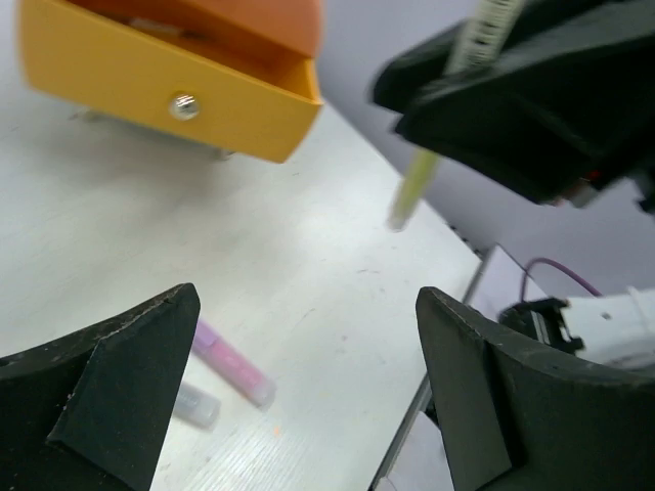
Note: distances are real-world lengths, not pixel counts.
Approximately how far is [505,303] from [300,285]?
0.373 metres

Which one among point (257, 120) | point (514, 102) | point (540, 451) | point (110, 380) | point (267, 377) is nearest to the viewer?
point (540, 451)

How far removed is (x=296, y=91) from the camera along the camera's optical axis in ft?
1.244

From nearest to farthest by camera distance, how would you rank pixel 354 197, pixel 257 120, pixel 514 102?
1. pixel 514 102
2. pixel 257 120
3. pixel 354 197

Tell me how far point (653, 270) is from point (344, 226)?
1.613 ft

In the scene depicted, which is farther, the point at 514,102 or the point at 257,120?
the point at 257,120

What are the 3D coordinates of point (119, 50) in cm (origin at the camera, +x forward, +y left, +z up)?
(28.3, 14.3, 14.2)

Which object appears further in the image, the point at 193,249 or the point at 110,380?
the point at 193,249

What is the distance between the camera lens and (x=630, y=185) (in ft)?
1.896

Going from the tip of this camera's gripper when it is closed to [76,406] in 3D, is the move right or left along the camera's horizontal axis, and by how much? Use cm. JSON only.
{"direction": "left", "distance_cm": 4.2}

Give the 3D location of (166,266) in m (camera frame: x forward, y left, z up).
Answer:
(0.390, 0.149, -0.017)

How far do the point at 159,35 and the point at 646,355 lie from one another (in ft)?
1.869

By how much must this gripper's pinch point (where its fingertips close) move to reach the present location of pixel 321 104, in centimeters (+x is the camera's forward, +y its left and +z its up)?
(20.2, -0.7, 14.3)

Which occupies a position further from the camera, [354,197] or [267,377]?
[354,197]

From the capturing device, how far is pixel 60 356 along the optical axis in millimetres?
81

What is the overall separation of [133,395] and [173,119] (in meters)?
0.285

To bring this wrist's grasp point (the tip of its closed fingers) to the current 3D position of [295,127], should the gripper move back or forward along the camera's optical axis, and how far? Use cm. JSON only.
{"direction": "forward", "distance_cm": 21.5}

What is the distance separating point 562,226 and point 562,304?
0.957 feet

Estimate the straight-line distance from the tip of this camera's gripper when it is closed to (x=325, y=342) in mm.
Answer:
304

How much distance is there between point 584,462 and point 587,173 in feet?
0.384

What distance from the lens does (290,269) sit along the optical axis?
0.467 meters

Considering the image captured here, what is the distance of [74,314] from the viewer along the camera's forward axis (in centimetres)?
32.7

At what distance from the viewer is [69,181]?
1.256 ft

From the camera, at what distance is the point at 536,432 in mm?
67

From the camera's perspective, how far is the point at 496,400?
0.083m

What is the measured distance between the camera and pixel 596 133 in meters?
0.130

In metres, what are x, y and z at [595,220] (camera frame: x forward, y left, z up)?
(0.627, -0.434, 0.046)
